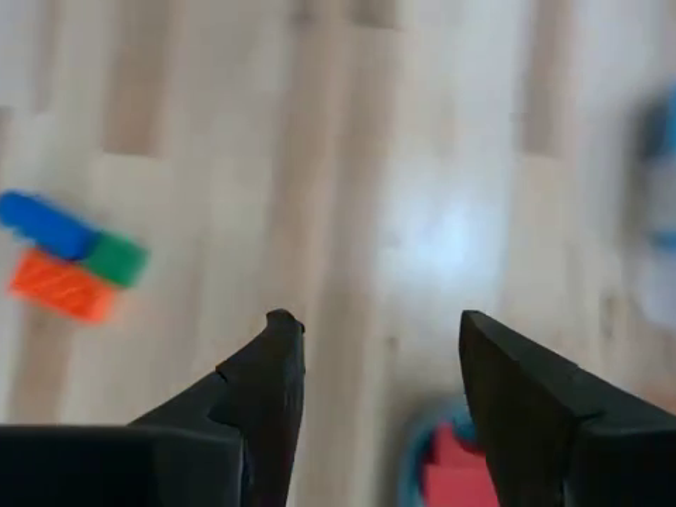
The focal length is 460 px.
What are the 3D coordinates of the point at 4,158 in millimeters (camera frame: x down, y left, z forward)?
(-72, 251, 341)

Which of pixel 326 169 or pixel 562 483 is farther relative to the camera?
pixel 326 169

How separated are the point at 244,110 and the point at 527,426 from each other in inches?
12.38

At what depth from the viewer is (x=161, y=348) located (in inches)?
13.15

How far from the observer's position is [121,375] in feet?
1.09

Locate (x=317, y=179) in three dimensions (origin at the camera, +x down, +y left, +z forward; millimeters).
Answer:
(-54, 15, 337)

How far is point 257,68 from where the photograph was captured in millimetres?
340

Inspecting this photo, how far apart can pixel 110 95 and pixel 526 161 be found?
0.31m

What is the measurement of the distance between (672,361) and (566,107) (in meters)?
0.20

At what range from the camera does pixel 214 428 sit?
2.28 inches

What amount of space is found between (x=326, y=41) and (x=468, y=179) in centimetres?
14.7

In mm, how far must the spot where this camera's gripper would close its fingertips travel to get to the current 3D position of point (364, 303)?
225

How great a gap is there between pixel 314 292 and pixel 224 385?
0.26 meters

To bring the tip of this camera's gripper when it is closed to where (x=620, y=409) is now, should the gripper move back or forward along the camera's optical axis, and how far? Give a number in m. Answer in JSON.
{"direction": "back", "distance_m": 0.047}

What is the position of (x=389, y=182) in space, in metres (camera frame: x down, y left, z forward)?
(-0.052, -0.037, 0.336)

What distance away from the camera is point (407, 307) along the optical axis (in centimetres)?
33.2

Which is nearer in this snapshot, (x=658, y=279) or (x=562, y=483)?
(x=562, y=483)

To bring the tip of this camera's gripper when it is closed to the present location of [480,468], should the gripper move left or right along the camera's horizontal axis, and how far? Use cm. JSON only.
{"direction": "right", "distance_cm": 8.3}

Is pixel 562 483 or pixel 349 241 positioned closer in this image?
pixel 562 483

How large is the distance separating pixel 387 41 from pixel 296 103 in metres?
0.08

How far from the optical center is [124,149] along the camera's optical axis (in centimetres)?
34.0

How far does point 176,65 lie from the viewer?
341mm

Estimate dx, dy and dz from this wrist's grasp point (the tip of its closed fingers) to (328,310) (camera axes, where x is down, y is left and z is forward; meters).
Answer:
(0.022, 0.017, 0.224)

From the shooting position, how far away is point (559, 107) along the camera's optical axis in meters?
0.34

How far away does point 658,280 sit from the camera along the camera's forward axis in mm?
329
